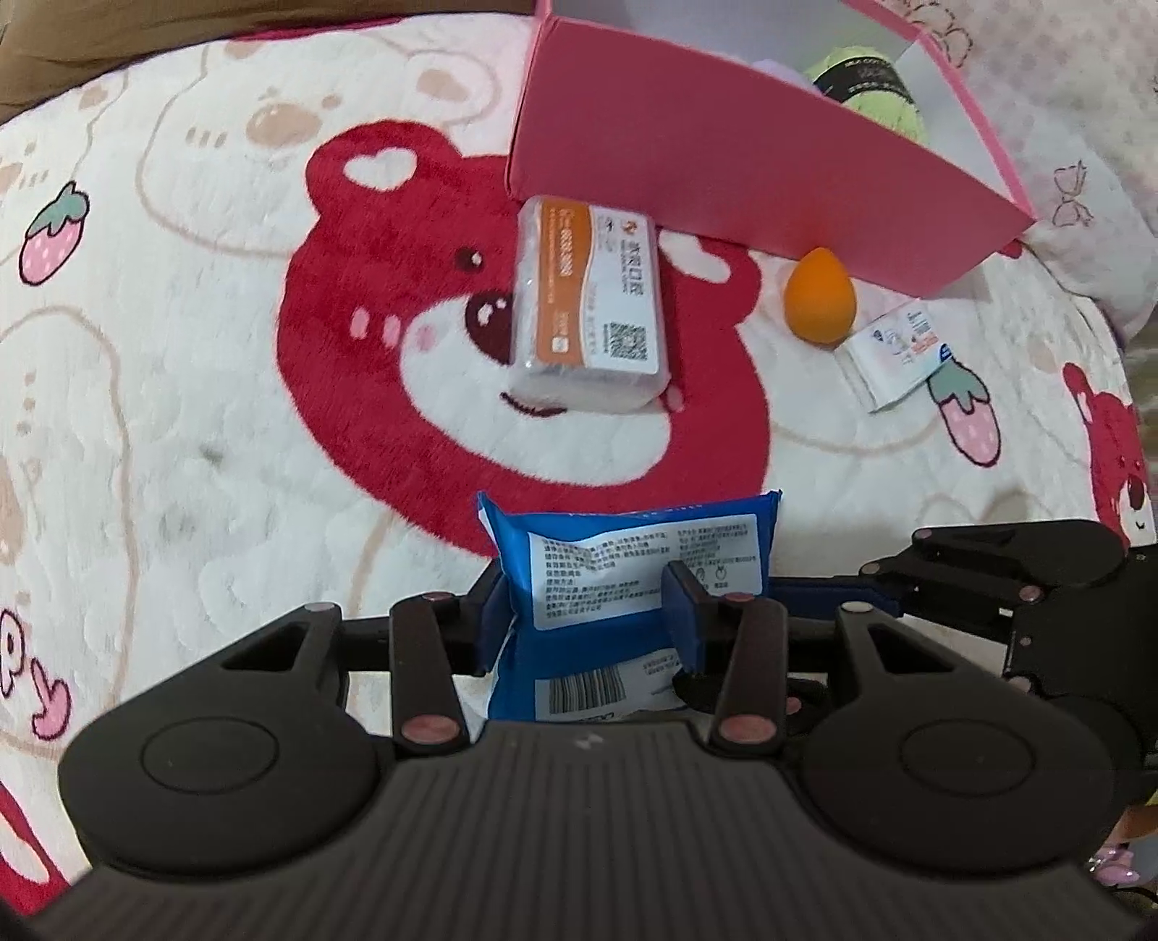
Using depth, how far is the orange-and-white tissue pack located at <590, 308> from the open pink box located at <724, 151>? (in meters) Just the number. 0.096
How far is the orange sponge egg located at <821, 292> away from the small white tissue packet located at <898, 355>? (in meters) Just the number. 0.063
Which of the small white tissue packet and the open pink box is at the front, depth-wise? open pink box
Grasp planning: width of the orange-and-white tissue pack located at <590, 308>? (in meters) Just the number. 0.059
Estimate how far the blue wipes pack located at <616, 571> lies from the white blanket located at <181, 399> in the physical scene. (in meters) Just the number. 0.188
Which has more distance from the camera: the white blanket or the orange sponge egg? orange sponge egg
